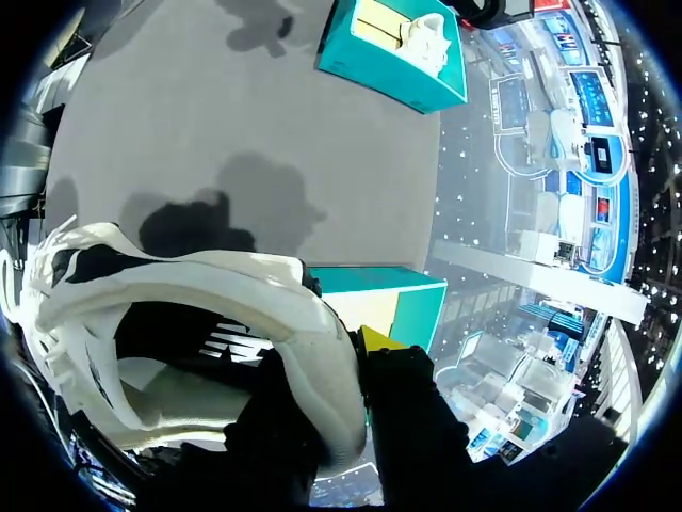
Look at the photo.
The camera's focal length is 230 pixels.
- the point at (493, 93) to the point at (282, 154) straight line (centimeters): 90
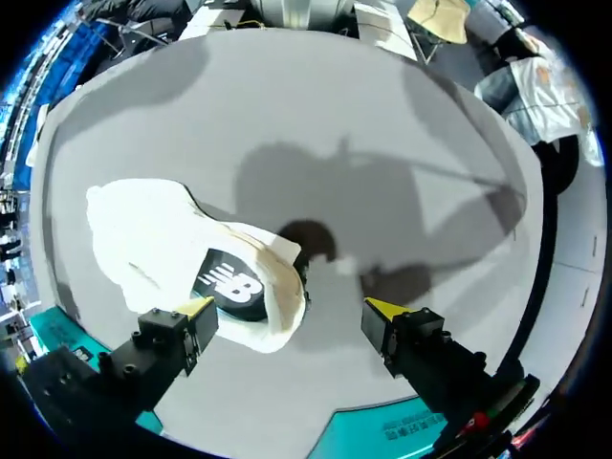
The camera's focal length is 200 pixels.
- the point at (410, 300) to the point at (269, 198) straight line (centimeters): 22
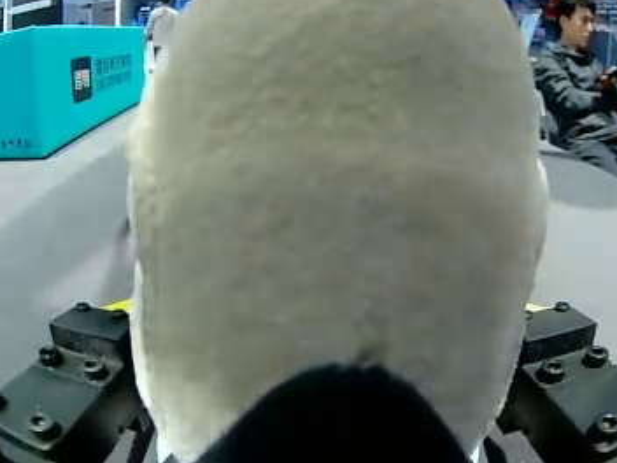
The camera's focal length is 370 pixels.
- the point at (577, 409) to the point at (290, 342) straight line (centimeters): 6
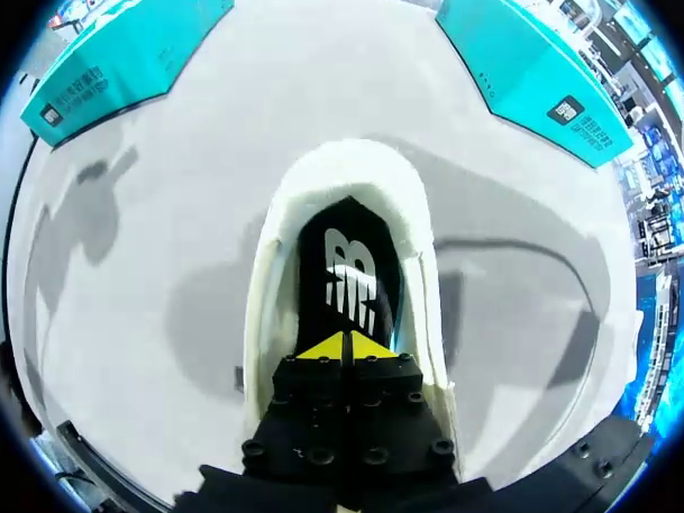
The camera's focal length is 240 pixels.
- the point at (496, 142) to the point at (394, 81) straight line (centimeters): 14
